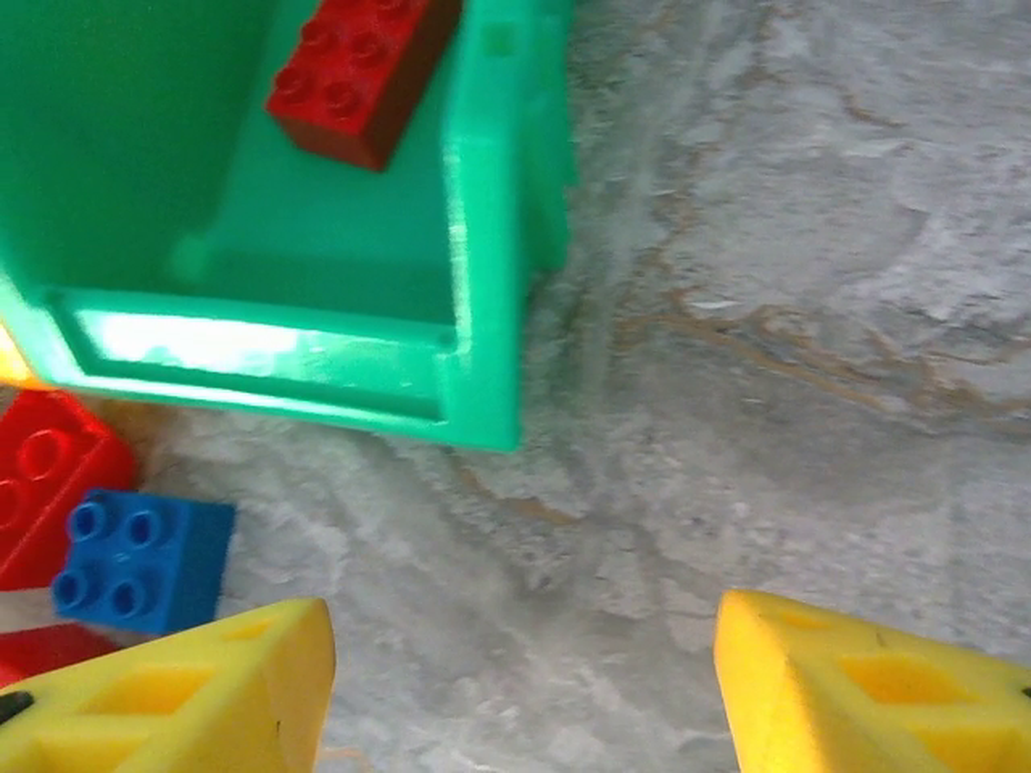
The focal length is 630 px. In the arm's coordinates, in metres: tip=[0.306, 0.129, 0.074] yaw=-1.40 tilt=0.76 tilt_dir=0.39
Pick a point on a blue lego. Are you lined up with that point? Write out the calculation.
Blue lego: at (144, 554)
Going straight down, the gripper lands at: (574, 607)
Offset right in the image ≈ -0.102 m
Offset up in the image ≈ 0.014 m
Image right, in the arm's axes = (cos(yaw), sin(yaw)) = (cos(-1.40), sin(-1.40)) = (0.170, -0.985)
Image up, in the arm's axes = (-sin(yaw), cos(yaw)) = (0.985, 0.170)
Move = offset right × image right + offset up × image up = -0.102 × (0.170, -0.985) + 0.014 × (0.985, 0.170) = (-0.004, 0.103) m
Goal = tip + move = (0.306, 0.129) + (-0.004, 0.103) = (0.302, 0.232) m
Length of the move = √((-0.004)² + 0.103²) = 0.103 m
Lined up (within 0.02 m)? 0.103 ≥ 0.02, so no
